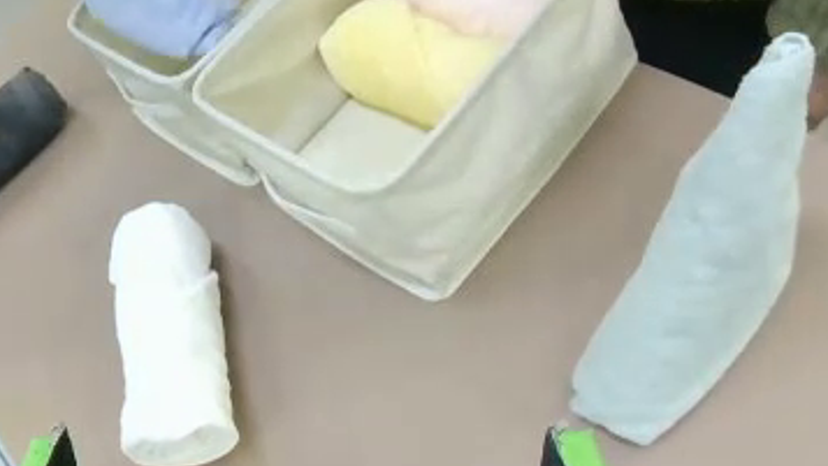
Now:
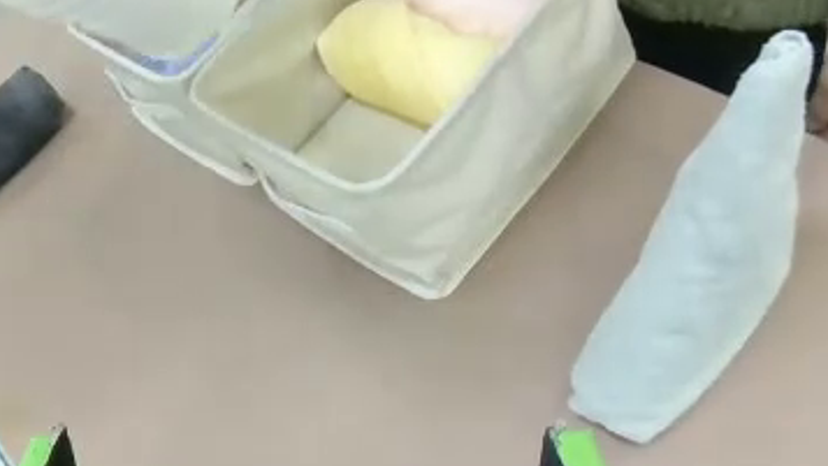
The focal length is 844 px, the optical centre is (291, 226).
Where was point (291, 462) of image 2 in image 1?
[292, 463]
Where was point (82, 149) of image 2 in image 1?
[84, 149]
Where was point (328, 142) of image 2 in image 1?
[329, 143]
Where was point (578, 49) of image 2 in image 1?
[580, 51]
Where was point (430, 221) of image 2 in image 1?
[432, 223]
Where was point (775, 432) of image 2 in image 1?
[776, 434]
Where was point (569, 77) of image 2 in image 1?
[571, 79]
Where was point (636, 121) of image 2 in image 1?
[638, 124]
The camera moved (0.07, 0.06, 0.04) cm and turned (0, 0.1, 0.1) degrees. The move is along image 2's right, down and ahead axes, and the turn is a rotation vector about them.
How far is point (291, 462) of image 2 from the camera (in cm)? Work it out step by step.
Match in image 1: (292, 463)
Lens distortion: small
Corrected for the turn = (292, 463) rotated by (0, -0.1, -0.1) degrees = (291, 463)
Shift in y = 463 − 462 = 1 px, too small to triangulate
Depth ≈ 59.3 cm
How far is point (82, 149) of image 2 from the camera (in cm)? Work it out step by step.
Match in image 1: (84, 149)
Lens distortion: small
Corrected for the turn = (84, 149) rotated by (0, -0.1, -0.1) degrees = (82, 149)
Shift in x = 82 − 82 = 0 px, too small to triangulate
Depth ≈ 89.7 cm
